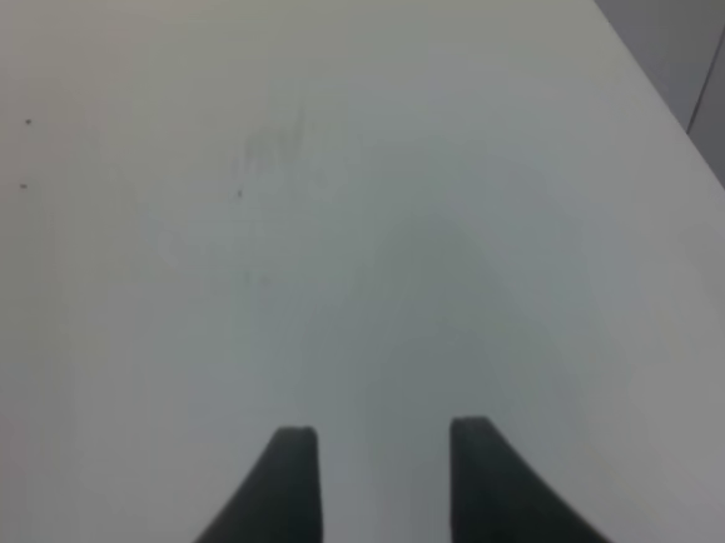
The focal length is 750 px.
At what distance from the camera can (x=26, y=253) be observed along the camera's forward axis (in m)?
0.453

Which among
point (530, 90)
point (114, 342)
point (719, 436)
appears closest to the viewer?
point (719, 436)

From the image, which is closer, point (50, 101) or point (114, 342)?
point (114, 342)

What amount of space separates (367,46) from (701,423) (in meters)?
0.330

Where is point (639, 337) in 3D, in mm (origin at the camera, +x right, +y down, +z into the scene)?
(135, 32, 374)

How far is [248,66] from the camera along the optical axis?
0.535 metres

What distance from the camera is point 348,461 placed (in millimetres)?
352

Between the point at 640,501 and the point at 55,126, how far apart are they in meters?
0.429

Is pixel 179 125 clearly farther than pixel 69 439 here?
Yes

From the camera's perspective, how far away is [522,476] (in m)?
0.097

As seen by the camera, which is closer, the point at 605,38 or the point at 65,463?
the point at 65,463

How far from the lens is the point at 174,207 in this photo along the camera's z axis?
1.516 ft

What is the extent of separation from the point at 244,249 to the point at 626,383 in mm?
216

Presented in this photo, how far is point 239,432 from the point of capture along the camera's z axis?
14.43 inches

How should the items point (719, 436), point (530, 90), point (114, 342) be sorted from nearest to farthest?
1. point (719, 436)
2. point (114, 342)
3. point (530, 90)

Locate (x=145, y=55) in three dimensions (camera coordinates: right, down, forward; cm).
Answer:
(-15.9, -15.9, 55.5)

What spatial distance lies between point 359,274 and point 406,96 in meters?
0.146

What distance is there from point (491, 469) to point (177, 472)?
0.289 meters

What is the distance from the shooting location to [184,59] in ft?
1.797

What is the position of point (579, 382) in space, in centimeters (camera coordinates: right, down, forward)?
(10.3, 5.2, 36.2)

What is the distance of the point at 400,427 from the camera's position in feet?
1.177

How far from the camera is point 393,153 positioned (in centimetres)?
46.7

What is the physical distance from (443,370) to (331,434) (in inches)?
2.50
